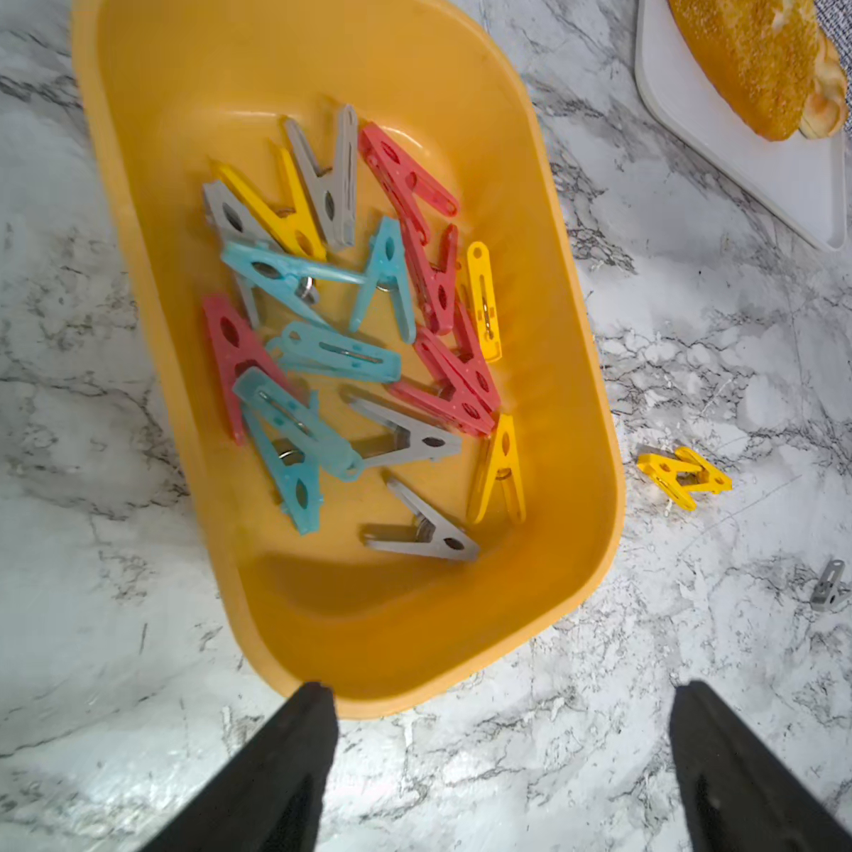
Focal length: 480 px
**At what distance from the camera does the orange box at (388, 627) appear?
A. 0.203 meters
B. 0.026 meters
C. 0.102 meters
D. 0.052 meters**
A

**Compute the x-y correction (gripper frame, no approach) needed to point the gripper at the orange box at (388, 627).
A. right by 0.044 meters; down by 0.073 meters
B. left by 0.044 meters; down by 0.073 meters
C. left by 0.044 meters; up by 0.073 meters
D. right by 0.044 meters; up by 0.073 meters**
B

